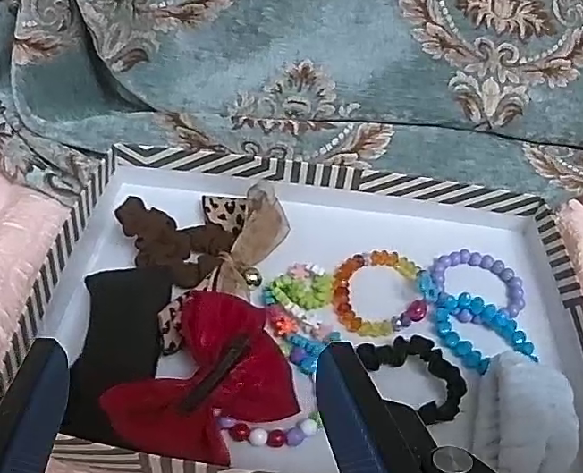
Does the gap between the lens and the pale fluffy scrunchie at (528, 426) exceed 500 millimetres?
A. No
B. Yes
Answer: A
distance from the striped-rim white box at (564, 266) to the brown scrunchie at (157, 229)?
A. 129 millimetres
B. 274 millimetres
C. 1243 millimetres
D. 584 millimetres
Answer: B
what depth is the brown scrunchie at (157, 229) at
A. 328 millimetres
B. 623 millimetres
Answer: A
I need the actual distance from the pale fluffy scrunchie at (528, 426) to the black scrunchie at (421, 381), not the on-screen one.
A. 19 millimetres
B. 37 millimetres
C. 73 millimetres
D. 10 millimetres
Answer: C
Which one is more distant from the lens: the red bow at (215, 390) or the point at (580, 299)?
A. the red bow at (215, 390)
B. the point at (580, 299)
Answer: B
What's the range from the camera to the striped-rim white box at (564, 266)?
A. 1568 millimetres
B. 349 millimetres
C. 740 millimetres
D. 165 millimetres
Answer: B
